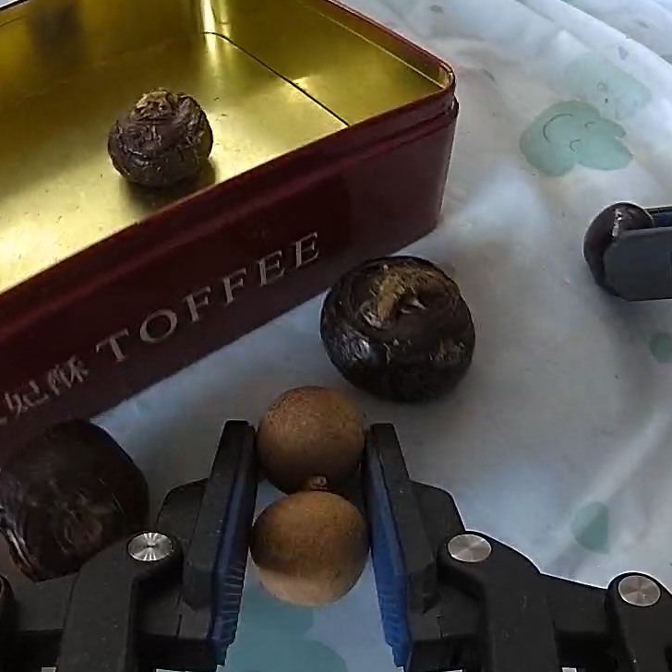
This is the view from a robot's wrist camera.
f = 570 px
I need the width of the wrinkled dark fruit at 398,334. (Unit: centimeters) 3.4 cm
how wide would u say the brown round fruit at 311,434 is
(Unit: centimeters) 2.2 cm
